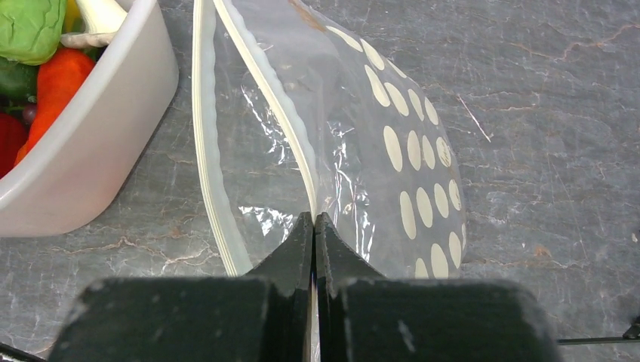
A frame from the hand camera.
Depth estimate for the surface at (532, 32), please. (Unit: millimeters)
435 mm
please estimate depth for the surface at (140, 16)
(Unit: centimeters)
20.6 cm
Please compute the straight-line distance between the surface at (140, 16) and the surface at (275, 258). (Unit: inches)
7.8 in
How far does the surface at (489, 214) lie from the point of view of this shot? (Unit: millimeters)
359 mm
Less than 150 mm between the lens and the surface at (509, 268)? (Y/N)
N
